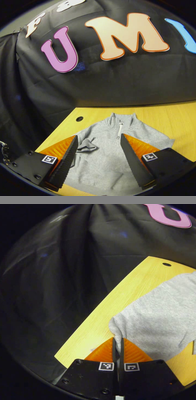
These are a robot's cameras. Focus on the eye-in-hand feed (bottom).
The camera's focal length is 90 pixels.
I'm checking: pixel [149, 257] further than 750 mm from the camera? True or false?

false

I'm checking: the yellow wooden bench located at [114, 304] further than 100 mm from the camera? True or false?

true

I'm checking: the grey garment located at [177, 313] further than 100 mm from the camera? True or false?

true

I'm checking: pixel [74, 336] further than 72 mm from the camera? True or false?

true

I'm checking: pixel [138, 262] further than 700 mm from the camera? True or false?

false

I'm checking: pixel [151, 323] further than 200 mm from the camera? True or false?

false

